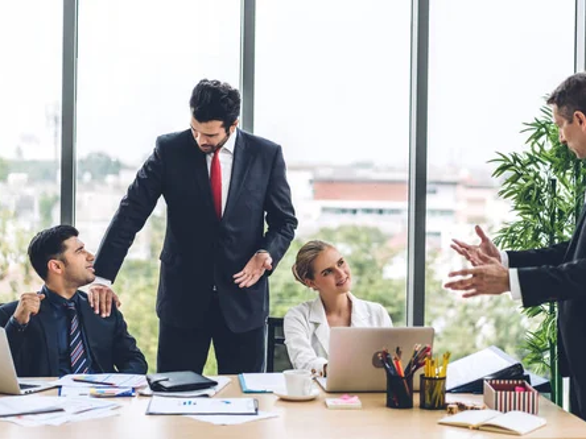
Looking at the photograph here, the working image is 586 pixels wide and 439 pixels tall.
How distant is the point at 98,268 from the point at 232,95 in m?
0.87

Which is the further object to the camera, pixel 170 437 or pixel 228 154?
pixel 228 154

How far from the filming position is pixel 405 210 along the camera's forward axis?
14.6ft

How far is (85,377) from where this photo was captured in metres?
2.82

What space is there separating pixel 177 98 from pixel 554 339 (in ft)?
6.67

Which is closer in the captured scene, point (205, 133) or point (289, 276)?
point (205, 133)

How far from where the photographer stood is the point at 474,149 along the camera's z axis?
4.40 meters

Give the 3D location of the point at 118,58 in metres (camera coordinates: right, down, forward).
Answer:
(-0.81, -0.75, 4.22)

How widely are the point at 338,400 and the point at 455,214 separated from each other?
208 centimetres

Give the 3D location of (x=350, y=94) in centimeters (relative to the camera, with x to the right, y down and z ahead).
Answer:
(28, -60, 434)

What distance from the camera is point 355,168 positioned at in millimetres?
4360

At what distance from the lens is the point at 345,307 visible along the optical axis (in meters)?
3.43

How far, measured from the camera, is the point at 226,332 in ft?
11.6

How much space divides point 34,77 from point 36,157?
372 mm

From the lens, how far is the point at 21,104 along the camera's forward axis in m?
4.19

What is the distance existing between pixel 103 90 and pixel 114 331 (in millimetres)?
1331

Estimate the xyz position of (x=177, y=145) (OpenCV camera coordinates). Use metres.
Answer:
(-0.46, -0.30, 3.63)

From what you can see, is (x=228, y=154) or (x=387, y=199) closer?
(x=228, y=154)

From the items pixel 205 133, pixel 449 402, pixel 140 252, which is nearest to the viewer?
pixel 449 402

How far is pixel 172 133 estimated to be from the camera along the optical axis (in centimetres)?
369

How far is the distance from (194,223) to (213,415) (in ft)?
4.25

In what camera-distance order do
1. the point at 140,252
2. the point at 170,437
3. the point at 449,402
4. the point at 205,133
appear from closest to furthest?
1. the point at 170,437
2. the point at 449,402
3. the point at 205,133
4. the point at 140,252

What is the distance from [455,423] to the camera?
91.9 inches
